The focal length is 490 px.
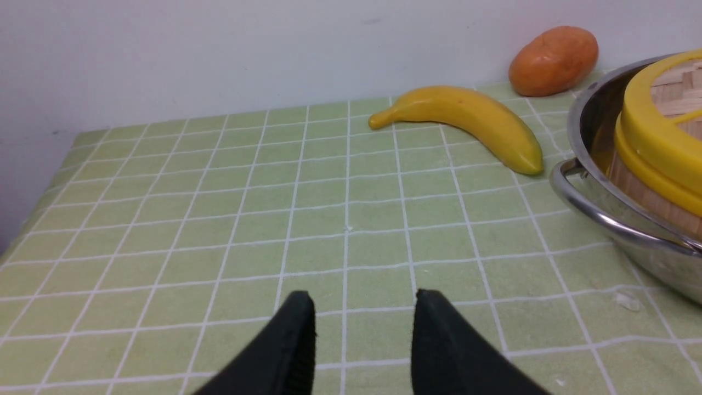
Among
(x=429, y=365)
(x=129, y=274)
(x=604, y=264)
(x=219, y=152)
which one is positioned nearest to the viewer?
(x=429, y=365)

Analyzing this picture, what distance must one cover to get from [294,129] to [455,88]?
17.4cm

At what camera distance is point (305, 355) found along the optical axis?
0.321 feet

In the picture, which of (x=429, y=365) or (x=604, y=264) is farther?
(x=604, y=264)

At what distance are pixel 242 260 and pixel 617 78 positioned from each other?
31.3cm

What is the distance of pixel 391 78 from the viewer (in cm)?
54.7

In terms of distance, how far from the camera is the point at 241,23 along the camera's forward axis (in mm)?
504

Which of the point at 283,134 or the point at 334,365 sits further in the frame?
the point at 283,134

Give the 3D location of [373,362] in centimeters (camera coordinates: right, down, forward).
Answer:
(1.2, 9.3, 28.9)

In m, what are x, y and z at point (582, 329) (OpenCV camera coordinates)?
(0.134, 0.074, 0.290)

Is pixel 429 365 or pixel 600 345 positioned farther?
pixel 600 345

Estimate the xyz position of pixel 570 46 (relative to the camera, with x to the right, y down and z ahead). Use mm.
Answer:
(206, -149, 471)

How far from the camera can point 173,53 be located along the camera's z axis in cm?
52.5

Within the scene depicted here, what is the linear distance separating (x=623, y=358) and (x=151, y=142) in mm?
489

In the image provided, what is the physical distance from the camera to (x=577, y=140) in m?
0.305

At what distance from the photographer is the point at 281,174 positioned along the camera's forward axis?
467 millimetres

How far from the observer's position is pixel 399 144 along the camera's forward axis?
480 millimetres

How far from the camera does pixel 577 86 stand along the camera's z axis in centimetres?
52.1

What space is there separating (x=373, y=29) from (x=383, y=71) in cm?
4.8

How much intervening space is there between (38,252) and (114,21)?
24.1 cm

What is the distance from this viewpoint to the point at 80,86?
551 mm

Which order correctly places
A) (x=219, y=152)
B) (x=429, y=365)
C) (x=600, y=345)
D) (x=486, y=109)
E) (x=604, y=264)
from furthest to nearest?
1. (x=219, y=152)
2. (x=486, y=109)
3. (x=604, y=264)
4. (x=600, y=345)
5. (x=429, y=365)

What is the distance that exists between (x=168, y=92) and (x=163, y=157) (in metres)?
0.084
